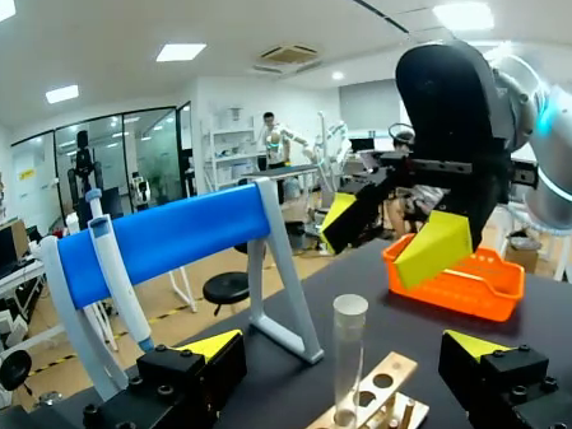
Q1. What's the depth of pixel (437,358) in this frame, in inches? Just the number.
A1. 12.6

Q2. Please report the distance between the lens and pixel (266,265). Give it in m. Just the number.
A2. 2.542

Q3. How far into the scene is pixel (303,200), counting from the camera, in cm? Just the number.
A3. 523.9

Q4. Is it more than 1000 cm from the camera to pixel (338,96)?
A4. no

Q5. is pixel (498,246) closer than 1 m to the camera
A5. no

